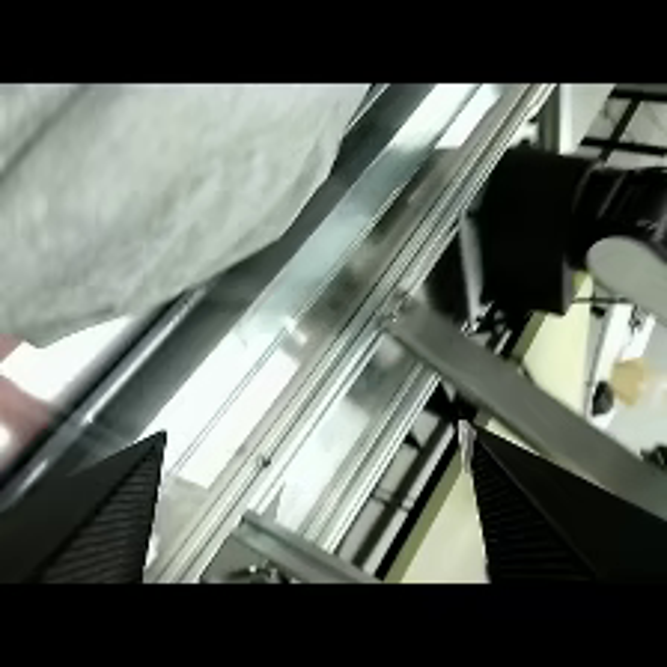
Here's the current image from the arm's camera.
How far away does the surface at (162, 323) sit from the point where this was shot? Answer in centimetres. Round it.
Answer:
approximately 36 centimetres
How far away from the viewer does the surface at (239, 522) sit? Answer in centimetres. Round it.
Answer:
approximately 42 centimetres
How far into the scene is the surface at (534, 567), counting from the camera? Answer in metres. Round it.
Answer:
approximately 0.10 metres
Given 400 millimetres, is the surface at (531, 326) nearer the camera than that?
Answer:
no
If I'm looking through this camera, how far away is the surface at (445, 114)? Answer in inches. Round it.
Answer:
approximately 20 inches
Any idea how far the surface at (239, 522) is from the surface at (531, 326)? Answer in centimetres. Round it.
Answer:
approximately 46 centimetres
